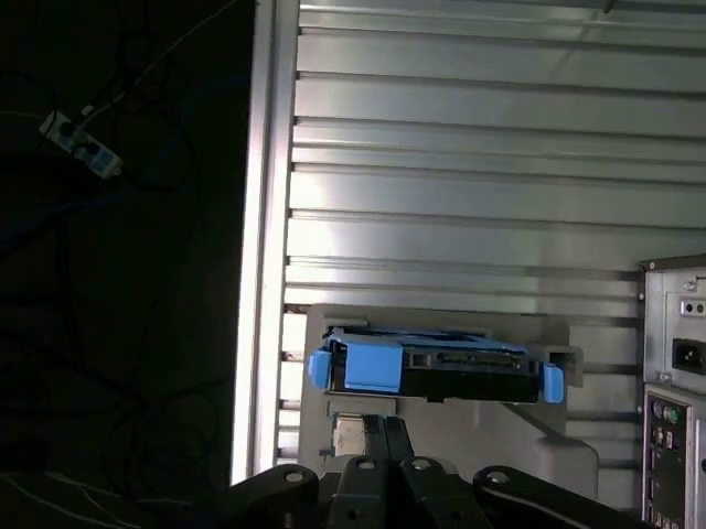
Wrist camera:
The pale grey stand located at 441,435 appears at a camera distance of 0.35 metres.
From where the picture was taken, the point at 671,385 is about 0.34 metres away.
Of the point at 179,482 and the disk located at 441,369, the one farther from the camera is the point at 179,482.
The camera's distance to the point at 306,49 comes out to 0.37 metres.
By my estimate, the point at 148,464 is 1.17 metres from the camera.
